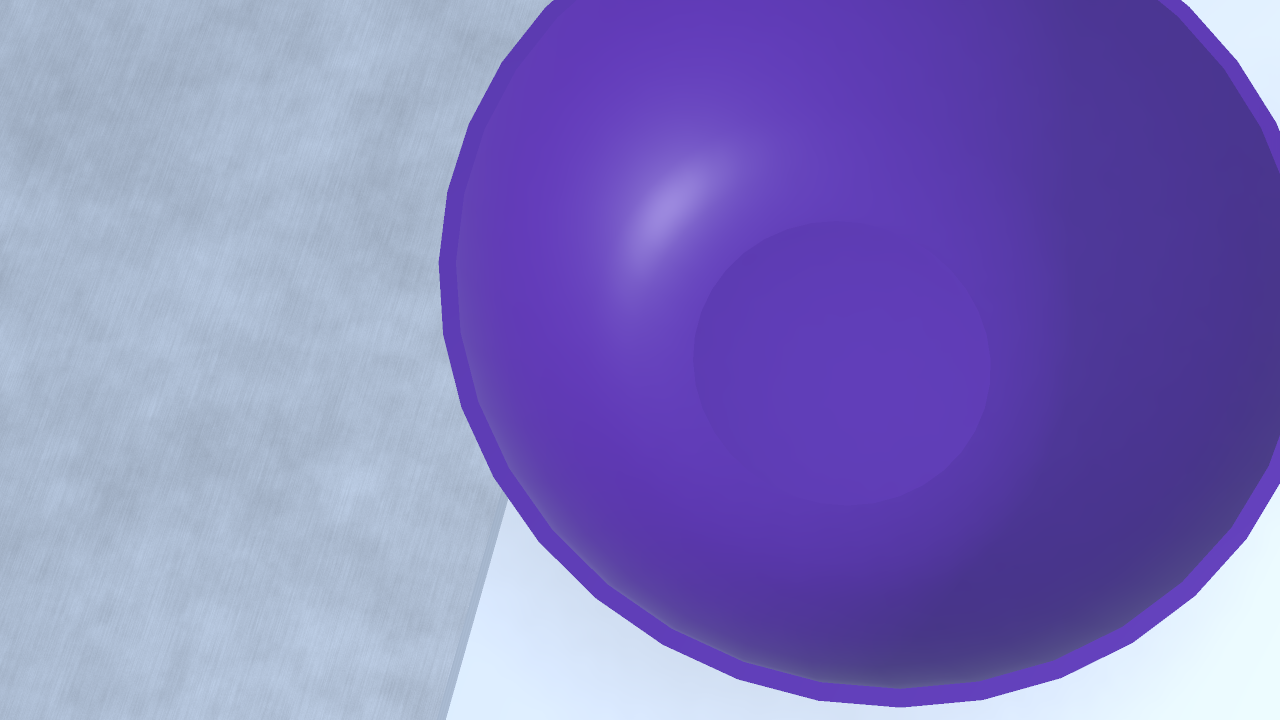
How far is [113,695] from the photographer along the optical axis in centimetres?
122.2

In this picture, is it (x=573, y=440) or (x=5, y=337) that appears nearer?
(x=573, y=440)

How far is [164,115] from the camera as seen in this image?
1351 mm

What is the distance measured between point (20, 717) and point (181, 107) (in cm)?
46.1

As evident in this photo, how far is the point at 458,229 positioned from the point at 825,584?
0.324 ft

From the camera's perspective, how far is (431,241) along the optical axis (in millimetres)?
1322

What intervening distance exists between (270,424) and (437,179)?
0.221 meters

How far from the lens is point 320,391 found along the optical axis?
1.288m

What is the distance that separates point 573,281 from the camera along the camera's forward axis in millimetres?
351

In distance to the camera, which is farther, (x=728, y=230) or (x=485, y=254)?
(x=728, y=230)

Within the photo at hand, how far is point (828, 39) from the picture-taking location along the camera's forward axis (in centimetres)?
36.0

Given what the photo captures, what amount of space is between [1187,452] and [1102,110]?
2.74 inches

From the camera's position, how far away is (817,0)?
35.3cm

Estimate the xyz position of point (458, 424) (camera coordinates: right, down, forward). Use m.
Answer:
(-0.130, 0.046, 1.281)

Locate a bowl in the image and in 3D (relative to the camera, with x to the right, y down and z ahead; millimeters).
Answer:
(874, 326), at (48, -7, 366)

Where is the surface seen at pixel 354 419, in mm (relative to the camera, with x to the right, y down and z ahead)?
(-205, 43, 1282)

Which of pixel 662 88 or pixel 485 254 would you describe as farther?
pixel 662 88

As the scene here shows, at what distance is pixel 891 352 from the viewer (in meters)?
0.364
